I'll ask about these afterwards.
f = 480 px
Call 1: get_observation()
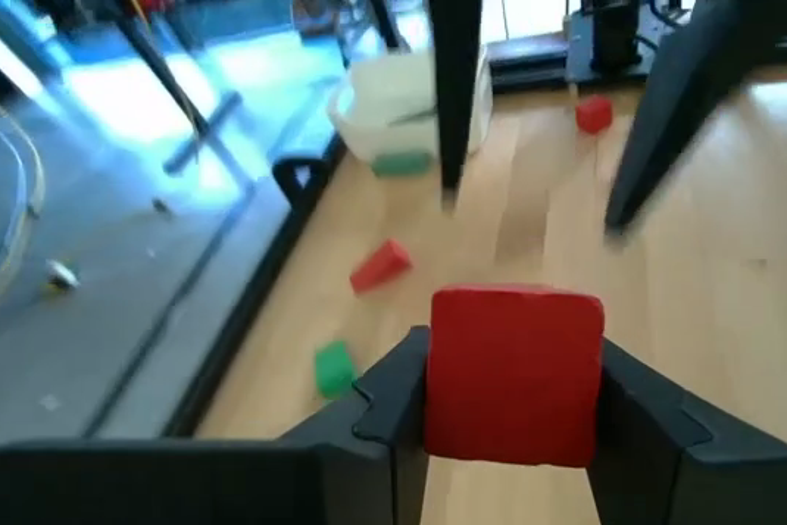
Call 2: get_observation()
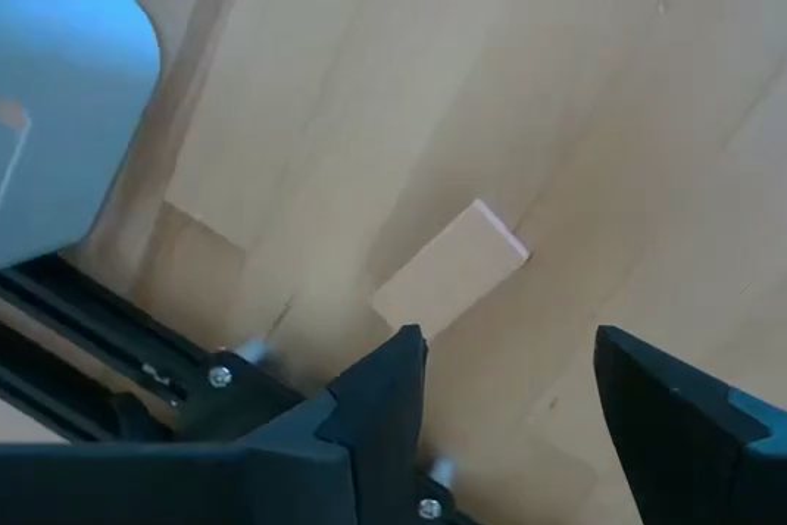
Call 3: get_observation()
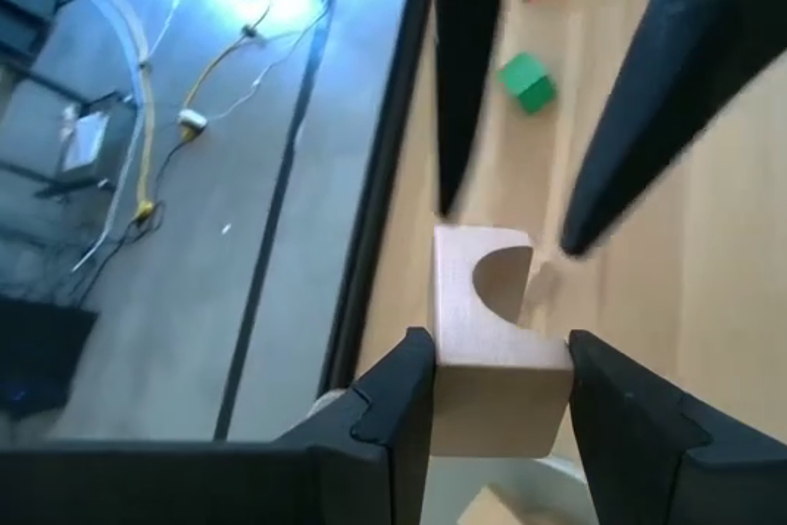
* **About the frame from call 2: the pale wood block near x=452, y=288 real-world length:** 0.065 m
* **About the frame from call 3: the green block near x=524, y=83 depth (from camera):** 0.375 m
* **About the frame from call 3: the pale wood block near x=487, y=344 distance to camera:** 0.106 m
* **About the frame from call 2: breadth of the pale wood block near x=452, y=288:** 0.031 m
